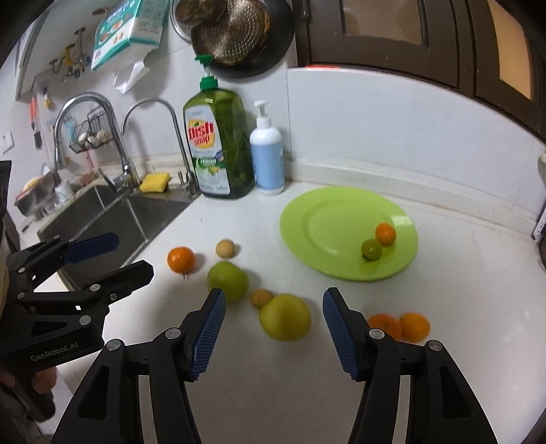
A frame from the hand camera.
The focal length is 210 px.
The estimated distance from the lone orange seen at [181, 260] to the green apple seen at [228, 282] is 8.9cm.
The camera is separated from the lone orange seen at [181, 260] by 26.8cm.
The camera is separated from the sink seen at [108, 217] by 49.1cm.
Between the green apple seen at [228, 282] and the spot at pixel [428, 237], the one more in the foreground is the green apple seen at [228, 282].
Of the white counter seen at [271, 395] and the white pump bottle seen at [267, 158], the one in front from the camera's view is the white counter.
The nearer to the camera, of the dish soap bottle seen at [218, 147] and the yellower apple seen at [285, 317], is the yellower apple.
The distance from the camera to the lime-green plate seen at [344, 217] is 35.4cm.
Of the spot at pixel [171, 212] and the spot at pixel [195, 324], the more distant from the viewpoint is the spot at pixel [171, 212].
